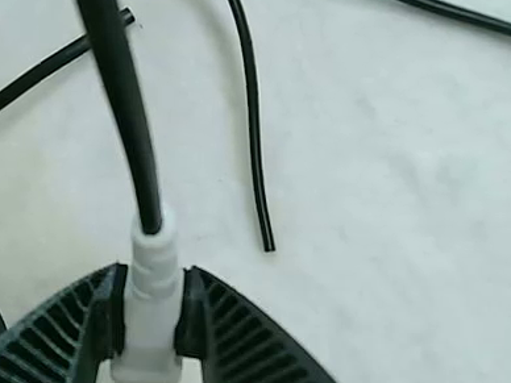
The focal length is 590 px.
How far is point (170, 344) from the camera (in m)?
0.13
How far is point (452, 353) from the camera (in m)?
0.16
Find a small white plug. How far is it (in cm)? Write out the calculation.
Pixel: (148, 366)
Opposite edges: (124, 300), (181, 302)
Size in the image = √((181 − 124)² + (302 − 300)²) = 57 px
Physical size ≈ 1.2 cm
Distance = focal length × physical size / size in the image = 590 × 1.2 / 57 = 12.4 cm
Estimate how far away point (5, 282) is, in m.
0.20
